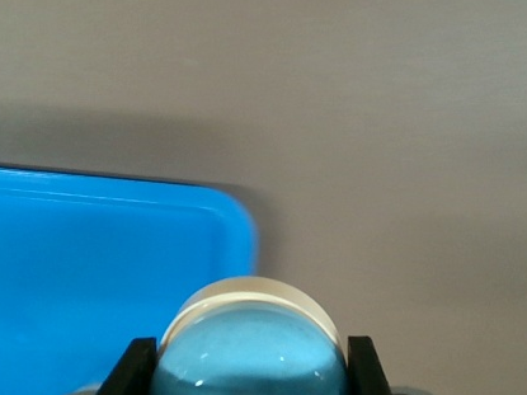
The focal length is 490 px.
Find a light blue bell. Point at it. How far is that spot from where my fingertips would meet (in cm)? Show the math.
Where the fingertips would meet: at (251, 357), depth ≈ 16.4 cm
Light blue bell: at (243, 380), depth ≈ 12.3 cm
Ahead = object depth − fingertip depth = 12.3 − 16.4 = -4.1 cm
Right of the fingertips ≈ 0.1 cm
Down from the fingertips ≈ -0.9 cm
Straight-line distance = √(ahead² + right² + down²) = √((-4.1)² + 0.1² + (-0.9)²) = 4.2 cm
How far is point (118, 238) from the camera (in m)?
0.350
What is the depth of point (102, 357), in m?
0.365
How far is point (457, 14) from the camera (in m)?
0.333
